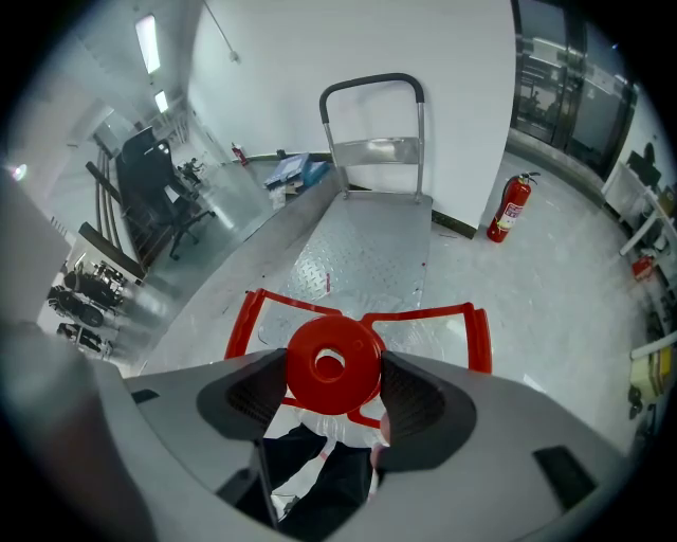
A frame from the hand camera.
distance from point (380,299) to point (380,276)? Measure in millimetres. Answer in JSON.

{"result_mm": 100}

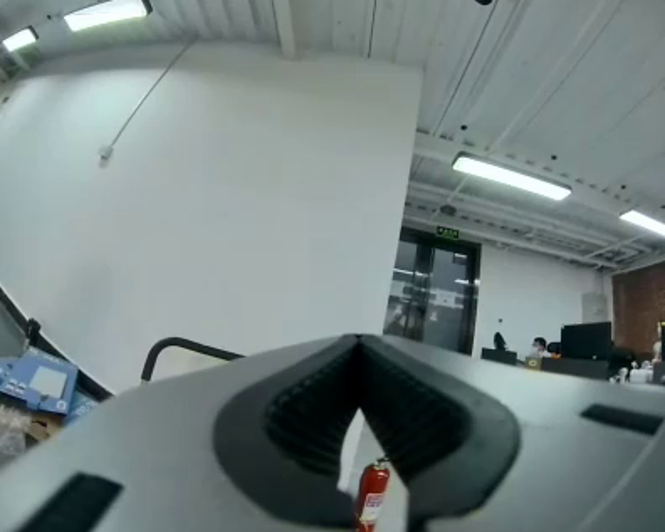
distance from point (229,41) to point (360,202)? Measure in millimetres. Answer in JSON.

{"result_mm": 1729}

